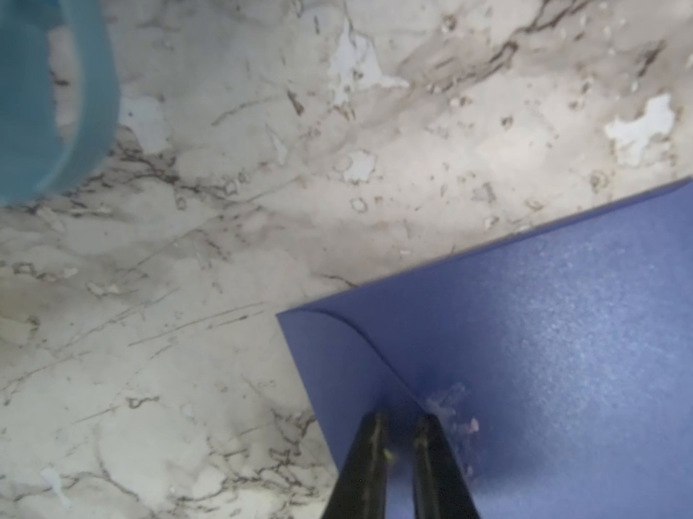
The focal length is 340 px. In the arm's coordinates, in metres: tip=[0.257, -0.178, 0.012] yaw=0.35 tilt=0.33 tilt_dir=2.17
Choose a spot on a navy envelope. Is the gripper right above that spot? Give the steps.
Navy envelope: pixel (562, 346)
Spot straight below the gripper: (396, 419)
Error right in the picture ≈ 0.045 m
Error up in the picture ≈ 0.023 m
Picture right, in the arm's axes = (cos(yaw), sin(yaw)) = (cos(0.35), sin(0.35)) = (0.939, 0.343)
Picture up, in the arm's axes = (-sin(yaw), cos(yaw)) = (-0.343, 0.939)
Move = error right · picture right + error up · picture up = 0.045 · (0.939, 0.343) + 0.023 · (-0.343, 0.939) = (0.034, 0.037) m
Target = tip + move = (0.257, -0.178) + (0.034, 0.037) = (0.291, -0.141) m
Length of the move = √(0.034² + 0.037²) = 0.050 m
Lined up (within 0.02 m)? 0.050 ≥ 0.02, so no
